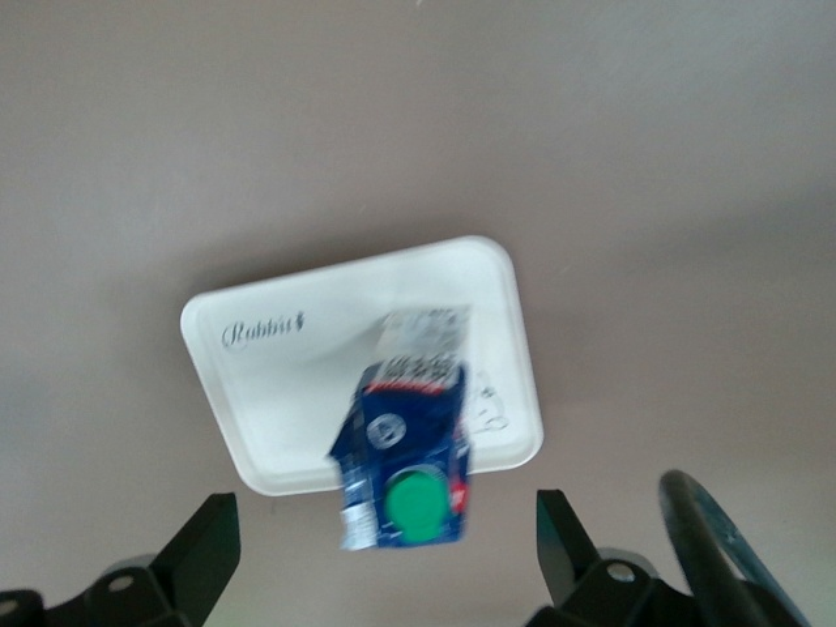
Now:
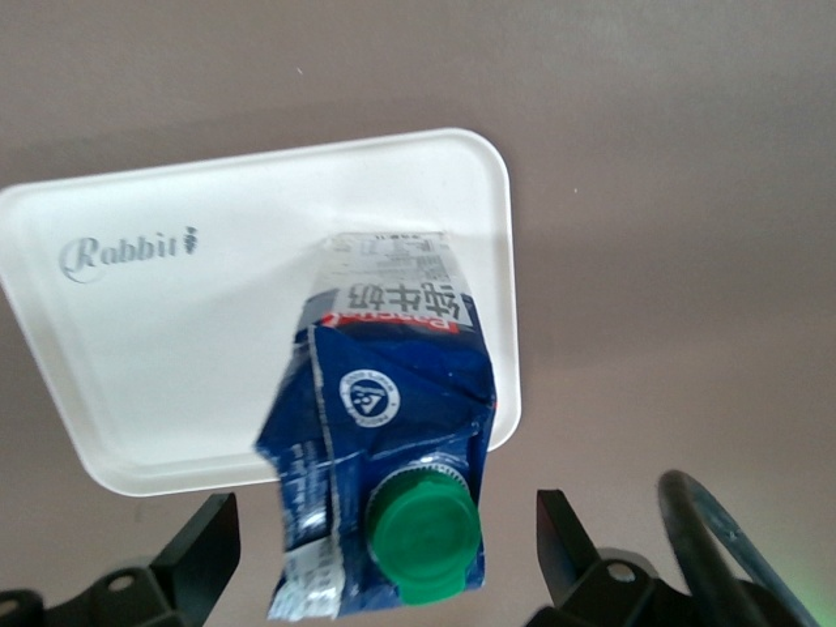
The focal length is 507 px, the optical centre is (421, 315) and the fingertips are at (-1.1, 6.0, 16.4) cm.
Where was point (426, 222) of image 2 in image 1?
[456, 300]
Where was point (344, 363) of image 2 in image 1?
[376, 411]
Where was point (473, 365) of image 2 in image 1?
[451, 409]
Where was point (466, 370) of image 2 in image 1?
[446, 412]
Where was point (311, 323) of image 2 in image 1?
[362, 386]
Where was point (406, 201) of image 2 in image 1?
[441, 287]
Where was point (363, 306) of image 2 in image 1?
[394, 374]
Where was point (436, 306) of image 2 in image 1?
[439, 371]
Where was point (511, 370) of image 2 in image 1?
[528, 403]
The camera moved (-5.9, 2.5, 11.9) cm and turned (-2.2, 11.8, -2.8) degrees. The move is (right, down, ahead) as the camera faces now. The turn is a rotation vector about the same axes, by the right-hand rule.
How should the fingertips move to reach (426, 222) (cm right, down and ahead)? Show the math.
In image 1: (456, 300)
Lens distortion: small
Corrected for the turn = (456, 300) rotated by (2.2, -11.8, 2.8) degrees = (352, 279)
Shift in x = 352 − 426 = -74 px
Pixels from centre = 352 − 421 = -69 px
Depth = (focal length × move right − pixels from centre × move ahead) ÷ shift = (507 × (-5.9) − (-69) × 11.9) ÷ (-74) = (-2991.3 − (-821.1)) ÷ (-74) = -2170.2 ÷ (-74) = 29.3 cm
Right of the camera = (x − centre x) × depth ÷ focal length = (426 − 421) × 29.3 ÷ 507 = 0.3 cm
Down from the camera = (y − centre y) × depth ÷ focal length = (222 − 315) × 29.3 ÷ 507 = -5.4 cm
Offset = (right, down, depth) − fingertips = (0.3, -5.4, 29.3) − (-1.1, 6.0, 16.4) = (1.4, -11.4, 12.9) cm
Between the fingers? no
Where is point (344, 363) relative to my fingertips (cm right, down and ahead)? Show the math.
In image 1: (376, 411)
Lens distortion: small
Corrected for the turn = (376, 411) rotated by (2.2, -11.8, 2.8) degrees = (264, 389)
Shift in x = 264 − 344 = -80 px
Pixels from centre = 264 − 421 = -157 px
Depth = (focal length × move right − pixels from centre × move ahead) ÷ shift = (507 × (-5.9) − (-157) × 11.9) ÷ (-80) = (-2991.3 − (-1868.3)) ÷ (-80) = -1123 ÷ (-80) = 14.0 cm
Right of the camera = (x − centre x) × depth ÷ focal length = (344 − 421) × 14.0 ÷ 507 = -2.1 cm
Down from the camera = (y − centre y) × depth ÷ focal length = (363 − 315) × 14.0 ÷ 507 = 1.3 cm
Offset = (right, down, depth) − fingertips = (-2.1, 1.3, 14.0) − (-1.1, 6.0, 16.4) = (-1.0, -4.7, -2.4) cm
Between the fingers? no
